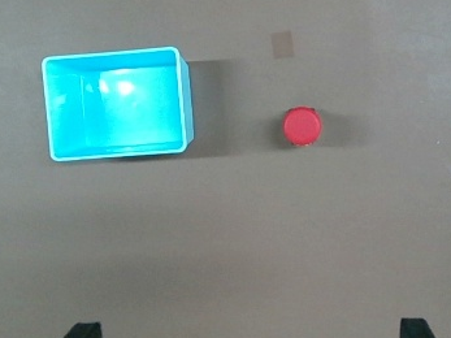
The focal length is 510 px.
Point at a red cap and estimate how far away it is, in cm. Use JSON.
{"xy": [303, 124], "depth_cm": 50.8}
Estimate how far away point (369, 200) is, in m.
0.585
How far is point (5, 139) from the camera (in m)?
0.593
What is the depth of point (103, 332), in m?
0.601
